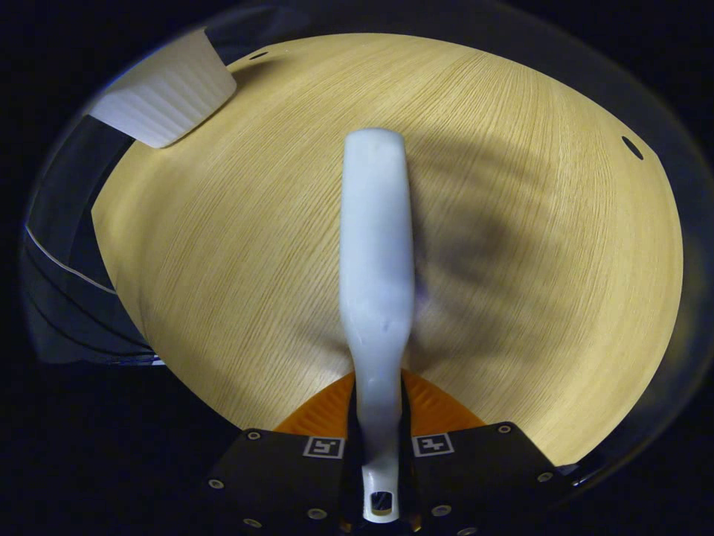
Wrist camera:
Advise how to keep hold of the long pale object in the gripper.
Grip its narrow neck firmly and evenly.

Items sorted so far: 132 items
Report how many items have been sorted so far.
So far, 132 items have been sorted.

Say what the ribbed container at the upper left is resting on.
The ribbed container is on the wood-grain surface, near its edge.

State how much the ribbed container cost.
I can't tell what the container cost from a photo.

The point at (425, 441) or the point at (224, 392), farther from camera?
The point at (224, 392)

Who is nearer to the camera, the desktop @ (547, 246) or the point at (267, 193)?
The desktop @ (547, 246)

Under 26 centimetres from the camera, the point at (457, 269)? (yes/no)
Yes

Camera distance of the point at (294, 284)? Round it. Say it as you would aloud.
Sixteen centimetres

